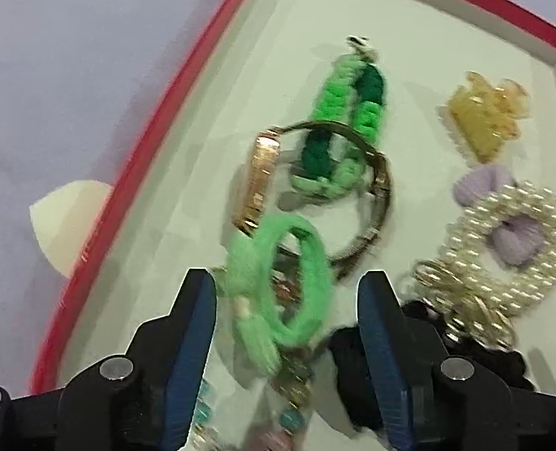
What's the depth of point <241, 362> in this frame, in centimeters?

15.3

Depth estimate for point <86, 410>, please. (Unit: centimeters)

7.0

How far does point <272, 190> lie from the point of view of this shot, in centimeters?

18.2

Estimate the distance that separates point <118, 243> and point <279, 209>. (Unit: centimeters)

6.4

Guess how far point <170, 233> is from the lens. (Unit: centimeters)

16.6

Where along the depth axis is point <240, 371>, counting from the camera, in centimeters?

15.1

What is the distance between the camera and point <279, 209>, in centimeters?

17.9

